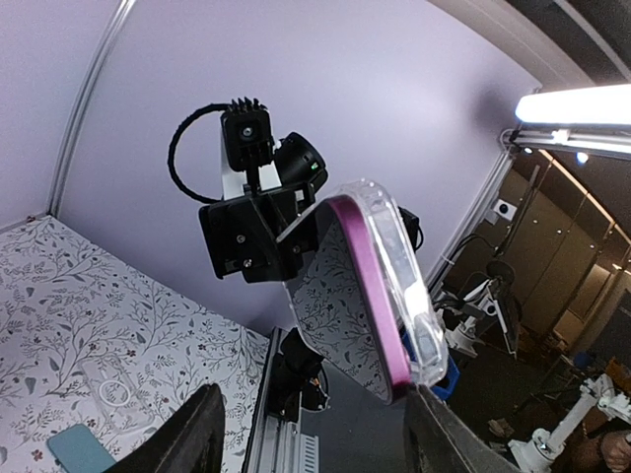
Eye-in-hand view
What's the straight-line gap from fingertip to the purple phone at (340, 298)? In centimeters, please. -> Approximately 3.8 cm.
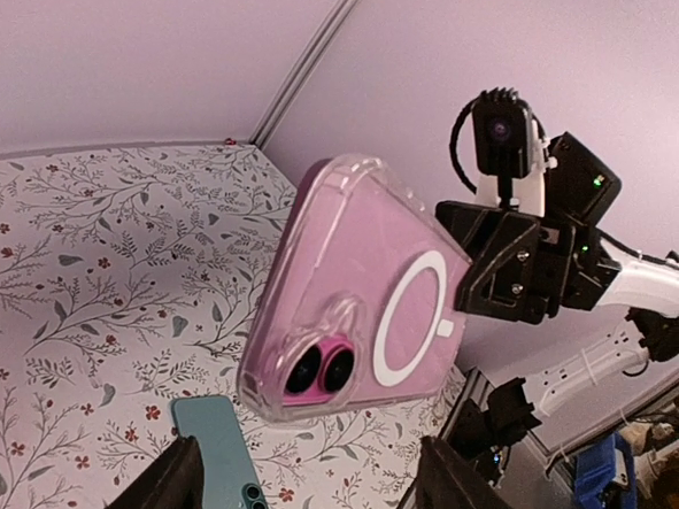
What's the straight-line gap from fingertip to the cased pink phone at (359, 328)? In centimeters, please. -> Approximately 4.2 cm.
